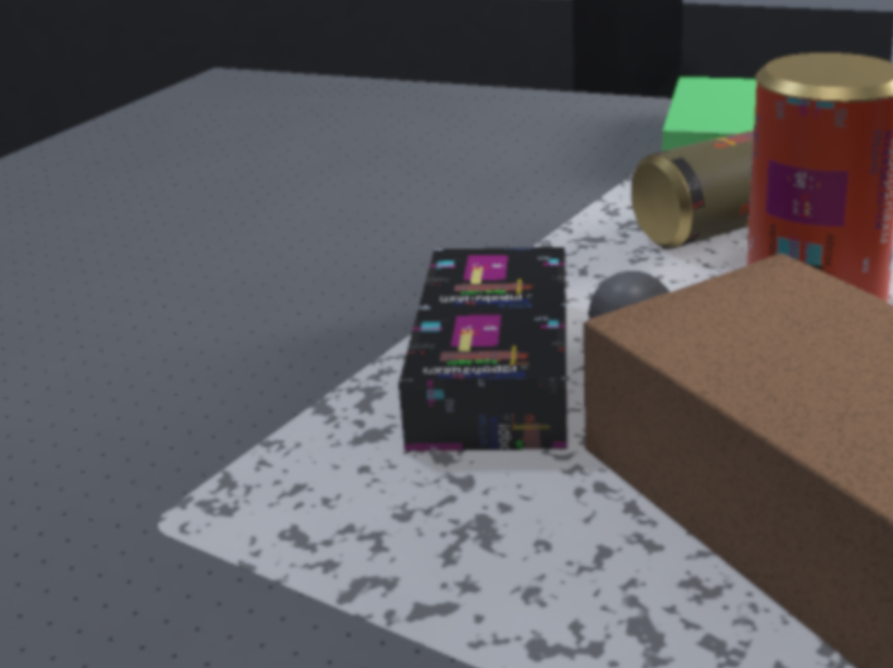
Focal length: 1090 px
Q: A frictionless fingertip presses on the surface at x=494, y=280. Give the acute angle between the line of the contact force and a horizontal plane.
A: 90 degrees
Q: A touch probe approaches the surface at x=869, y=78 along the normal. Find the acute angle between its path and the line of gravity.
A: 1 degree
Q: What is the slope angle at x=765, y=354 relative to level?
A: 0 degrees
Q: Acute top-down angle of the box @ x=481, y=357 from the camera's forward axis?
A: 8 degrees
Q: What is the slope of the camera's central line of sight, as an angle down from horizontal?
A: 28 degrees
